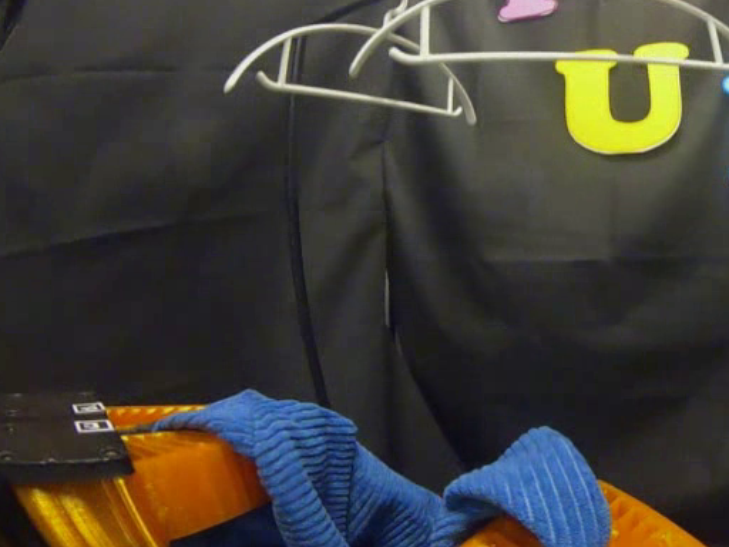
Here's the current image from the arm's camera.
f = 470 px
Input: From where this photo was taken, how far away is the surface at (714, 252), in centimetres? Just the number.
Output: 70.5
Input: How much farther than the surface at (617, 398) is the surface at (487, 241) from the camera, in centimetres? Just the number.
Output: 20.7
Input: Range to the surface at (392, 222), in centimetres? Just the number.
Output: 124.2
Input: The surface at (368, 247) vs the surface at (704, 339), which is nearer the lens?
Output: surface at (704, 339)
Input: Depth estimate for the surface at (343, 44), please. [centimetres] Just the number.
Output: 114.1
Input: How far is the surface at (704, 339) located from the surface at (392, 222), in centimetres? Just the number.
Output: 85.3
